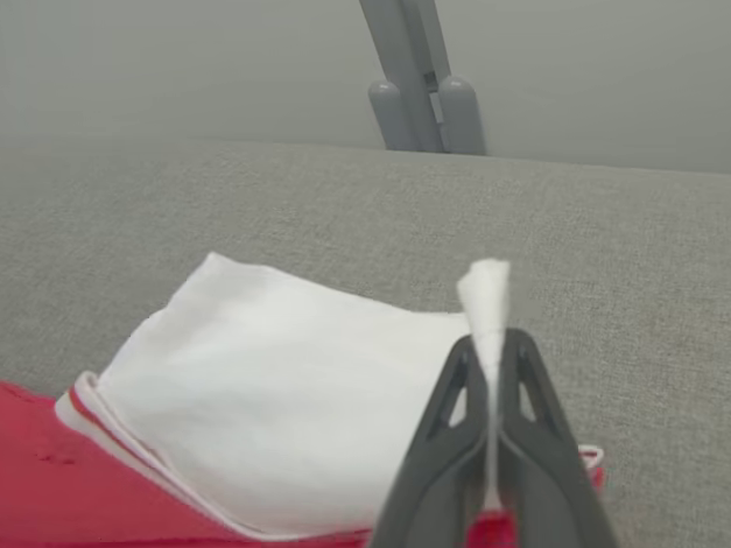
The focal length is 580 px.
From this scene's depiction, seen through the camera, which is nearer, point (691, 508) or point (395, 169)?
point (691, 508)

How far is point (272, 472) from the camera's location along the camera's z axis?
155 mm

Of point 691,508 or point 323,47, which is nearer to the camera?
point 691,508

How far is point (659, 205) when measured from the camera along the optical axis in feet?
0.871

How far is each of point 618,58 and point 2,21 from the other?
0.743 meters

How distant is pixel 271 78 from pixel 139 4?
0.153 metres

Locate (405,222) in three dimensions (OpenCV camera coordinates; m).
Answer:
(0.020, -0.027, 0.299)

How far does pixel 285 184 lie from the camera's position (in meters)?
0.351

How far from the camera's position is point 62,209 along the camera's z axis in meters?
0.396

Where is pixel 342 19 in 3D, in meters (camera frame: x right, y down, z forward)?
(-0.022, -0.247, 0.566)

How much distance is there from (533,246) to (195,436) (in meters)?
0.166

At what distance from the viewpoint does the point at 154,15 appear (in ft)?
2.191

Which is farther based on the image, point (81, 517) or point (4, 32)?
point (4, 32)

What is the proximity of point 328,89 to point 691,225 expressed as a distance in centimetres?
47.9

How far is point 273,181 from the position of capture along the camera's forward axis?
35.6 cm

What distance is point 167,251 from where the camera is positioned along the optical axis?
33.2 centimetres

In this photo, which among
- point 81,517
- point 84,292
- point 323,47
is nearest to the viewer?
point 81,517

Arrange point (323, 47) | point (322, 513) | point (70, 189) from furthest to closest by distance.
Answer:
point (323, 47) > point (70, 189) > point (322, 513)

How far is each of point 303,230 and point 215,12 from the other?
0.417 m

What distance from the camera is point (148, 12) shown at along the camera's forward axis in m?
0.668

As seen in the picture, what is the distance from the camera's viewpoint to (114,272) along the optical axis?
330 mm

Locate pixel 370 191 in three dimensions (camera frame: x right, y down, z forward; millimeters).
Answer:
(3, -46, 325)

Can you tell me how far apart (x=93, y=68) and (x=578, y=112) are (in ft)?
1.997
